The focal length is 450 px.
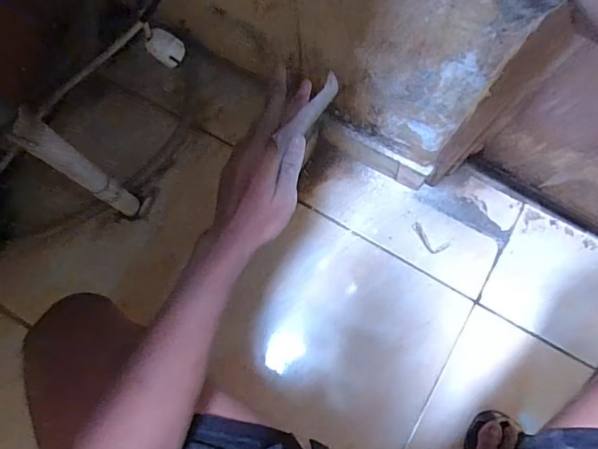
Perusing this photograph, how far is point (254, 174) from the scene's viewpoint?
453mm

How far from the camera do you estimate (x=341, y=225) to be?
0.79m

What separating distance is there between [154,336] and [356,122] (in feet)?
1.53

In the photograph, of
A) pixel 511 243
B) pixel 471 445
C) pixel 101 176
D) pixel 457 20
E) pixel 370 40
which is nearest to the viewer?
pixel 457 20

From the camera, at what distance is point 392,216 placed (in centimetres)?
79.1

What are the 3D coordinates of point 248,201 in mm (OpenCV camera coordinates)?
(-50, -23, 448)

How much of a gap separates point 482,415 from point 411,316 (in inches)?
7.06

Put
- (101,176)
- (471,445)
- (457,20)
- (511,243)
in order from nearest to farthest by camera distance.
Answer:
(457,20), (101,176), (471,445), (511,243)

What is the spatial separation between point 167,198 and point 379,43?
1.352 feet

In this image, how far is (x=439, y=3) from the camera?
0.43 metres

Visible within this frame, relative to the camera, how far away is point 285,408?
2.239 feet

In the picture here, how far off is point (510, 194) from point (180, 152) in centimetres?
59.0

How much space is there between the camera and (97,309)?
0.54 meters

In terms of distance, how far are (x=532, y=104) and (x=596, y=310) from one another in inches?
15.42

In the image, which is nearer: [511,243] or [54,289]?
[54,289]

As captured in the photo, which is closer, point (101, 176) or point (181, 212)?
point (101, 176)

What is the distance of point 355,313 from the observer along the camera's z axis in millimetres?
749

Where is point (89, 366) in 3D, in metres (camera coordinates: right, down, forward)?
(-0.248, 0.168, 0.534)

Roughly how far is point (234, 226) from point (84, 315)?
0.23 metres

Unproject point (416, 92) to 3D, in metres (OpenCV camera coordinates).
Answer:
(0.149, -0.167, 0.574)

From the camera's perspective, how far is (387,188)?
0.81 meters

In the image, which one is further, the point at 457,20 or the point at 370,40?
the point at 370,40

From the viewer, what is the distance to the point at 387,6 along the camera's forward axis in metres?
0.46
